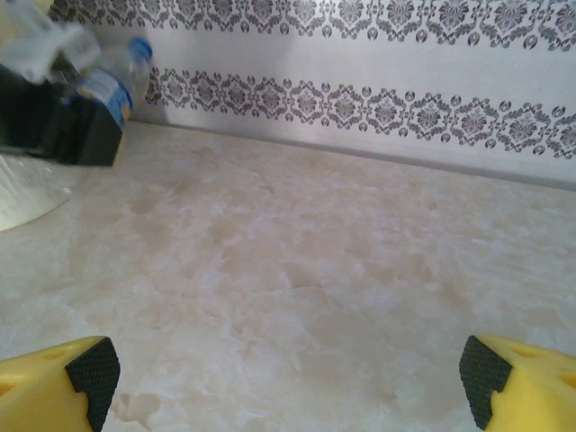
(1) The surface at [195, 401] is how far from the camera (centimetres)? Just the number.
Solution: 31.0
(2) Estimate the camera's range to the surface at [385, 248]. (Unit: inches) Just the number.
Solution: 16.6
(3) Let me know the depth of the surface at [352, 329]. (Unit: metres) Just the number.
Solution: 0.350
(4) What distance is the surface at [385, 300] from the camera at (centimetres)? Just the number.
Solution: 37.1
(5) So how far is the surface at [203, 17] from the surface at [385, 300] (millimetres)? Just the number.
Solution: 460
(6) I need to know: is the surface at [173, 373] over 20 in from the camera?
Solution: Nope
